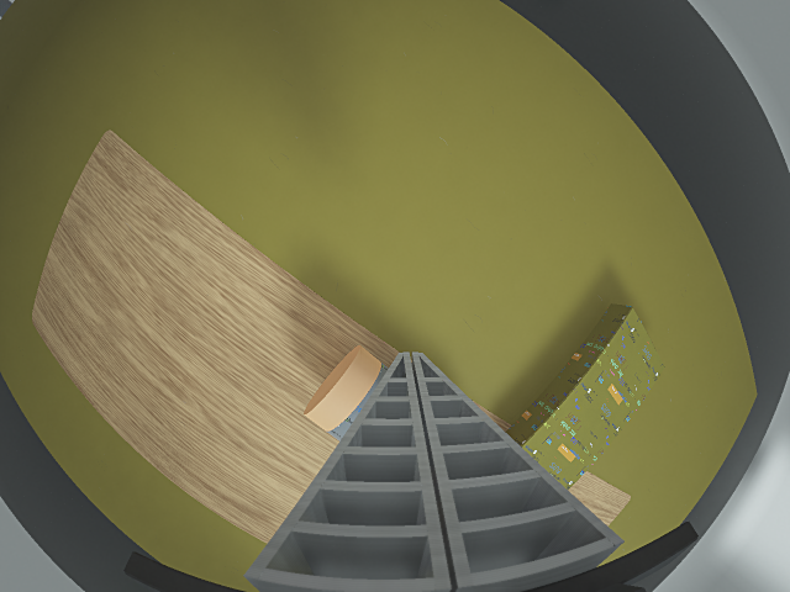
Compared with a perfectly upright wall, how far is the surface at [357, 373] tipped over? 46°
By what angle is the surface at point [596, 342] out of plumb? 0°
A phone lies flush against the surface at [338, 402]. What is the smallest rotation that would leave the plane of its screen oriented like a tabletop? 3°
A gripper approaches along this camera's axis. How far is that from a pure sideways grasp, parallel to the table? 84°
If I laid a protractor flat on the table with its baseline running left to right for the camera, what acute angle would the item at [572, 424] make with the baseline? 46°
